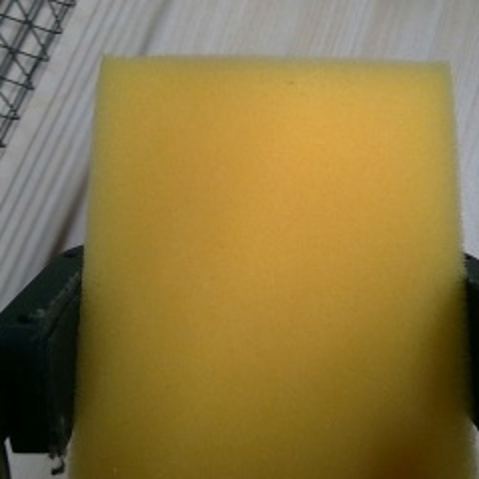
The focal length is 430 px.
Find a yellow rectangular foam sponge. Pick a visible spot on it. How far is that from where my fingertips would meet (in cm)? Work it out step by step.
Where the fingertips would meet: at (260, 264), depth ≈ 11.2 cm
Yellow rectangular foam sponge: at (268, 270), depth ≈ 7.6 cm
Ahead = object depth - fingertip depth = 7.6 - 11.2 = -3.6 cm
Right of the fingertips ≈ -0.2 cm
Down from the fingertips ≈ -0.1 cm
Total distance = √(ahead² + right² + down²) = √((-3.6)² + (-0.2)² + (-0.1)²) = 3.6 cm
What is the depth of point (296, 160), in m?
0.079
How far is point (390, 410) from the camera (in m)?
0.073
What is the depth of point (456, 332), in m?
0.077
